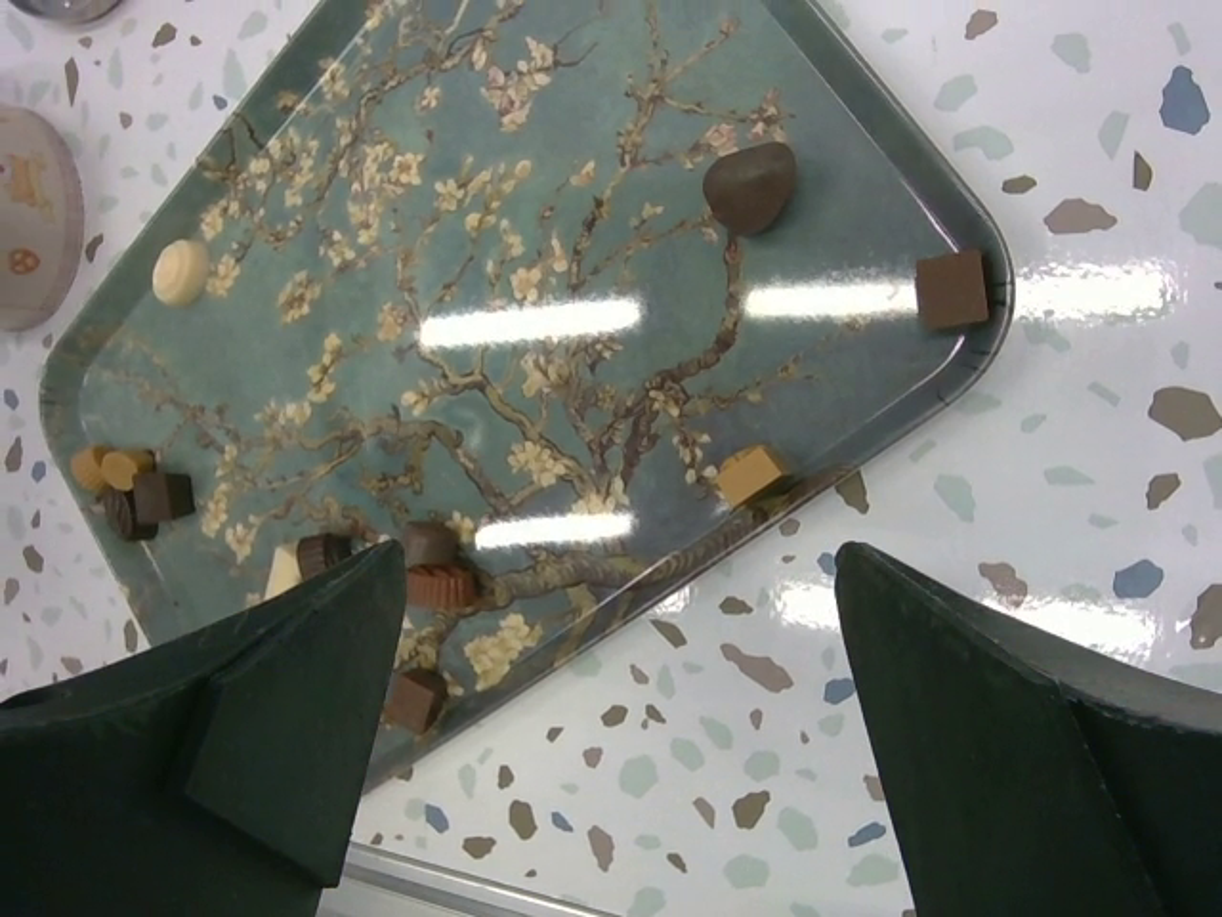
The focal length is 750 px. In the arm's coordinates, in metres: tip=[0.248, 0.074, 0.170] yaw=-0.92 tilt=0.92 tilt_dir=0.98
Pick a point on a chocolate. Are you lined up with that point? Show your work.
Chocolate: at (749, 182)
Where the gripper would land, going straight down: (769, 511)
Gap right in the picture ≈ -0.004 m
Gap up in the picture ≈ 0.116 m
Picture right, in the arm's axes = (cos(yaw), sin(yaw)) = (cos(-0.92), sin(-0.92)) = (0.606, -0.796)
Picture up, in the arm's axes = (-sin(yaw), cos(yaw)) = (0.796, 0.606)
Move = gap right * picture right + gap up * picture up = -0.004 * (0.606, -0.796) + 0.116 * (0.796, 0.606) = (0.090, 0.073) m
New position = tip + move = (0.248, 0.074) + (0.090, 0.073) = (0.338, 0.147) m
Distance to move = sqrt(0.090^2 + 0.073^2) = 0.116 m
Lined up (within 0.02 m)? 0.116 >= 0.02, so no
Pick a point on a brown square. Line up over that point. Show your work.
Brown square: at (951, 297)
Where the gripper would land, going straight down: (769, 511)
Gap right in the picture ≈ 0.062 m
Gap up in the picture ≈ 0.073 m
Picture right, in the arm's axes = (cos(yaw), sin(yaw)) = (cos(-0.92), sin(-0.92)) = (0.606, -0.796)
Picture up, in the arm's axes = (-sin(yaw), cos(yaw)) = (0.796, 0.606)
Move = gap right * picture right + gap up * picture up = 0.062 * (0.606, -0.796) + 0.073 * (0.796, 0.606) = (0.096, -0.005) m
New position = tip + move = (0.248, 0.074) + (0.096, -0.005) = (0.344, 0.069) m
Distance to move = sqrt(0.096^2 + (-0.005)^2) = 0.096 m
Lined up before the move (within 0.02 m)? 0.096 >= 0.02, so no
